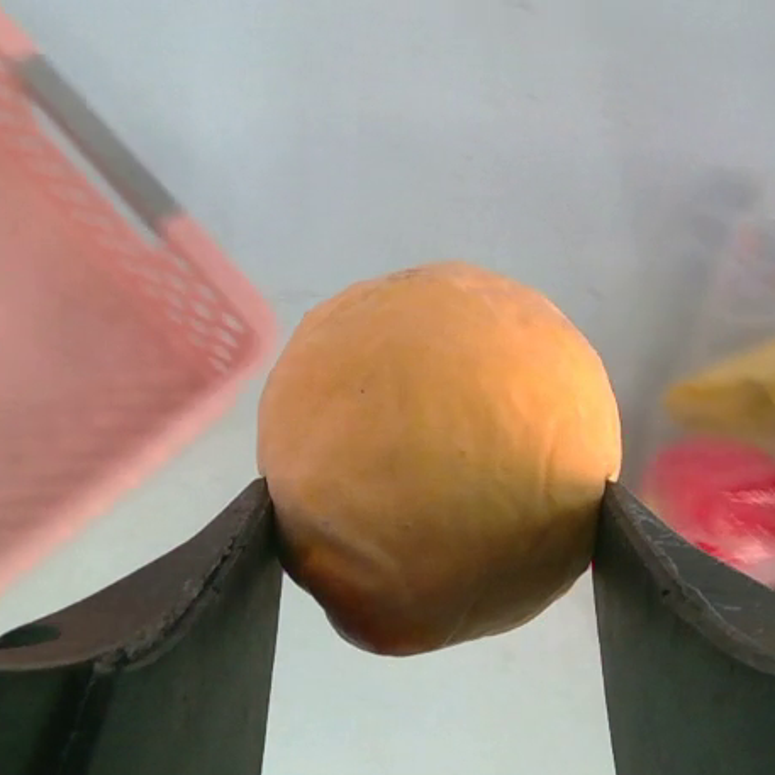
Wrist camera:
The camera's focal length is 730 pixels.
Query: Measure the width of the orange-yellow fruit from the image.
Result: About 6.2 cm.
